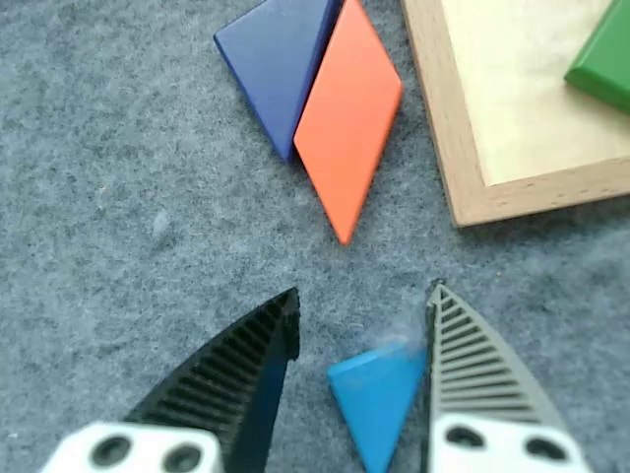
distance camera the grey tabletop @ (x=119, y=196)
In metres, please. I'd estimate 0.144 m.
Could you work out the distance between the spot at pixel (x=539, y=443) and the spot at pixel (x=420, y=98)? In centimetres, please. Roughly 9.4 cm.
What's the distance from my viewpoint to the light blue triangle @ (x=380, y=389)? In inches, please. About 4.7 in from the camera.
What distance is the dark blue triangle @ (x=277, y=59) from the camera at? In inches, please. Somewhere near 5.1 in.
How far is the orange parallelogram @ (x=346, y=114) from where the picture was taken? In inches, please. Estimated at 4.9 in.
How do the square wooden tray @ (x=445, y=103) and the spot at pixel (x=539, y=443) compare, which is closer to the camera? The spot at pixel (x=539, y=443), by the look of it.
